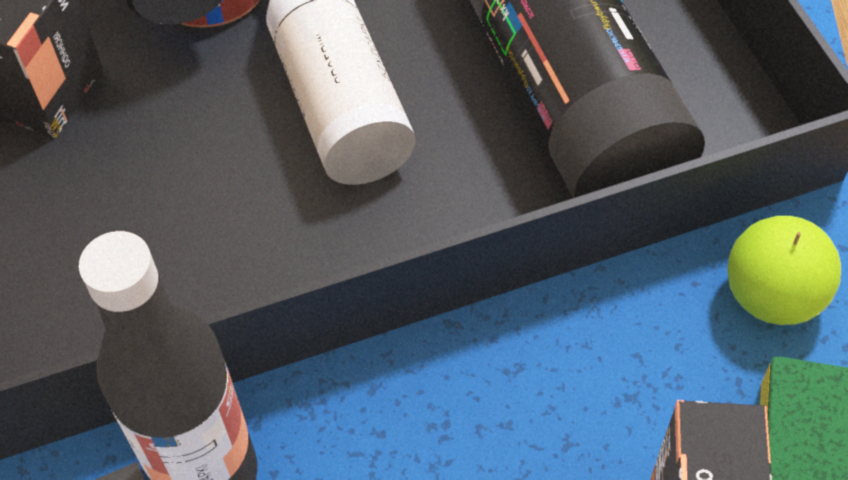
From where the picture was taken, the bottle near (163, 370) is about 22.9 inches away.
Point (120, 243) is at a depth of 21.3 inches.
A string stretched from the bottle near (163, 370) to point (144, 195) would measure 10.8 inches.
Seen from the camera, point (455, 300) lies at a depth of 30.5 inches.
